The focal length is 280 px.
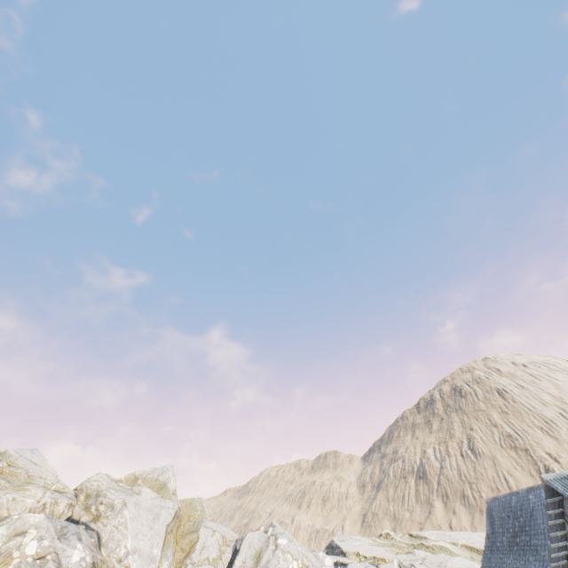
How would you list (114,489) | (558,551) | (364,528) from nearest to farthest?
(558,551)
(114,489)
(364,528)

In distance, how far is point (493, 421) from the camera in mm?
71188

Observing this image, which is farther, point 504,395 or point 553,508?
point 504,395

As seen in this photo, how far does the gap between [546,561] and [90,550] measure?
23.2 metres

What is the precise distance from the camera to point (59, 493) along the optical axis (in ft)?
64.3

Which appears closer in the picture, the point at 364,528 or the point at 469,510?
the point at 469,510

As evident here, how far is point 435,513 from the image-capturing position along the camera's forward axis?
191 ft

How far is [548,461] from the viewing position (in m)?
53.9

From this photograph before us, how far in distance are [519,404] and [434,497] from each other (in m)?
32.6

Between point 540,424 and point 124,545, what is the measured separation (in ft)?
271

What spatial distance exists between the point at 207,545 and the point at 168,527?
3188 millimetres

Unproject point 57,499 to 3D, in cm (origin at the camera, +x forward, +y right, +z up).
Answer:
(1859, -1485, -1409)

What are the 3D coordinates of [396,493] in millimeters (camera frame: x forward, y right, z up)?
(70750, 27968, -52068)

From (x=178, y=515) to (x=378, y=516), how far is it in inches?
2619

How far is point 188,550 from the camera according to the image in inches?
786

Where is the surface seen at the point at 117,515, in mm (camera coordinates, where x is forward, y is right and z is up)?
(18641, -10922, -15175)

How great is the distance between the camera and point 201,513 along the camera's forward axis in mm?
26781

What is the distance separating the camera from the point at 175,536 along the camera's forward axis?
2047cm

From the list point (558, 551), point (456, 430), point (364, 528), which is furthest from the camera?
point (456, 430)

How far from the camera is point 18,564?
45.2ft

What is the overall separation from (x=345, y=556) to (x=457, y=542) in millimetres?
10910

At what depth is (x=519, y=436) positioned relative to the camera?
6300 centimetres

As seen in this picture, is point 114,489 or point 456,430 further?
point 456,430
